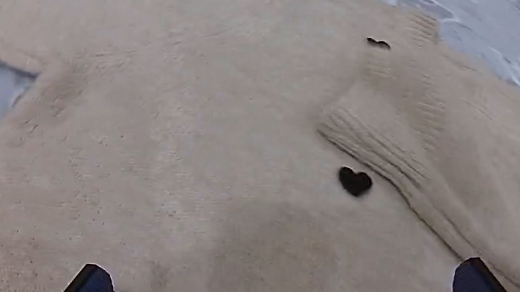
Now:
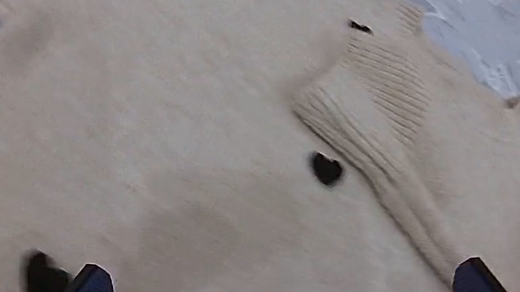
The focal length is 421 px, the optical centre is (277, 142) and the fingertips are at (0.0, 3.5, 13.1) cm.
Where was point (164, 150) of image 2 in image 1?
[197, 177]
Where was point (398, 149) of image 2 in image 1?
[423, 155]
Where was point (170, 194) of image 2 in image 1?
[206, 217]
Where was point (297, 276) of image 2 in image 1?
[332, 282]
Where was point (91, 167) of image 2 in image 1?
[131, 199]
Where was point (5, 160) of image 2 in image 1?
[52, 198]
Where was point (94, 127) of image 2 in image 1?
[131, 163]
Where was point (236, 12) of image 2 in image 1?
[254, 43]
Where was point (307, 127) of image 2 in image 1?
[333, 144]
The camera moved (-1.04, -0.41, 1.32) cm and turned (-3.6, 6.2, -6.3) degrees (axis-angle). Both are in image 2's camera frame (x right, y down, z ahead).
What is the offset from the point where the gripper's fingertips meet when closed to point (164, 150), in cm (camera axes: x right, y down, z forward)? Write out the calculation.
In image 1: (197, 177)
Lens distortion: too large to triangulate
Depth ≈ 17.5 cm
Right of the camera = (x - centre x) * depth / focal length = (164 - 277) * 17.5 / 421 = -4.7 cm
Down from the camera = (y - centre y) * depth / focal length = (150 - 142) * 17.5 / 421 = 0.3 cm
Offset = (right, down, depth) - fingertips = (-4.7, 0.3, 17.5) - (0.0, 3.5, 13.1) = (-4.7, -3.2, 4.4) cm
If I closed now, would that point be between the fingertips? no
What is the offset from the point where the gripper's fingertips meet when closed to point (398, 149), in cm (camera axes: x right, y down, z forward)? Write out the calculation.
In image 1: (423, 155)
Lens distortion: too large to triangulate
Depth ≈ 24.8 cm
Right of the camera ≈ 7.3 cm
Down from the camera ≈ 0.4 cm
Offset = (right, down, depth) - fingertips = (7.3, 0.4, 24.8) - (0.0, 3.5, 13.1) = (7.3, -3.1, 11.7) cm
If I closed now, would that point be between the fingertips? no
